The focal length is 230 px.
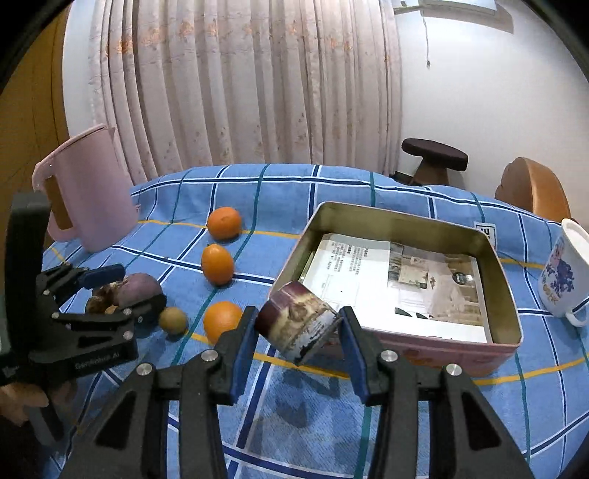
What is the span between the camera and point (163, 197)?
0.356 m

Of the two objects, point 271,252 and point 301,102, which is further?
point 301,102

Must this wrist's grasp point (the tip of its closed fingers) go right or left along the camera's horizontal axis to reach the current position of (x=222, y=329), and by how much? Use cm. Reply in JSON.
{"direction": "left", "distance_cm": 5.5}

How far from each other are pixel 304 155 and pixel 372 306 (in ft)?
4.088

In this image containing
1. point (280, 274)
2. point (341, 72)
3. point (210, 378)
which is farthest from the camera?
point (341, 72)

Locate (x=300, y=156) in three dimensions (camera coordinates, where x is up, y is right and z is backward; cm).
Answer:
(58.3, 2.4, -126.9)

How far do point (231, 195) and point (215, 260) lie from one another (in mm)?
139

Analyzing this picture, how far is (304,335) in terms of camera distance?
3.64 inches

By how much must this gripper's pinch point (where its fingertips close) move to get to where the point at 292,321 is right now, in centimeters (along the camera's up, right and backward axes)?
(0.7, -0.3, 3.4)

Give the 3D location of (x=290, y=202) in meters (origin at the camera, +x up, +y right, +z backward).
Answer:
(0.066, -0.009, -0.289)

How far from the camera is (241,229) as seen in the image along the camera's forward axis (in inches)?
11.69

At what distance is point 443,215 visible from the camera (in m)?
0.230

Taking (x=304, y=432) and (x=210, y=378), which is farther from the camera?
(x=304, y=432)

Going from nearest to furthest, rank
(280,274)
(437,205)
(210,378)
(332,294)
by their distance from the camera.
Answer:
(210,378), (280,274), (332,294), (437,205)

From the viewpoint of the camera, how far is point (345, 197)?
0.269m

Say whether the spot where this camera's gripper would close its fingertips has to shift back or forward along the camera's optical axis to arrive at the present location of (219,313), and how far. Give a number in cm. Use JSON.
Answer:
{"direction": "forward", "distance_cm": 3.2}

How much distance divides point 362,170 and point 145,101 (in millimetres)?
946

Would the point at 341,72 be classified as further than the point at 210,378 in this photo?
Yes

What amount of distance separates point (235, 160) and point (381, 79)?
4.932ft

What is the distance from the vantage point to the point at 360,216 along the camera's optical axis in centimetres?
24.2

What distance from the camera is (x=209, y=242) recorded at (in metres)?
0.285

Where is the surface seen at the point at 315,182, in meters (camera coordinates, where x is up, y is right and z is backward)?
(0.092, 0.024, -0.283)

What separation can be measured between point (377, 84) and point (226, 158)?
1.439 meters

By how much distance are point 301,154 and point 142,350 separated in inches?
51.38

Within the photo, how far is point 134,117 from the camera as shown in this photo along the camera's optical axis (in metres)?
0.609

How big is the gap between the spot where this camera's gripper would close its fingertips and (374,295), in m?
0.099

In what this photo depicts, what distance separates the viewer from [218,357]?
0.072 m
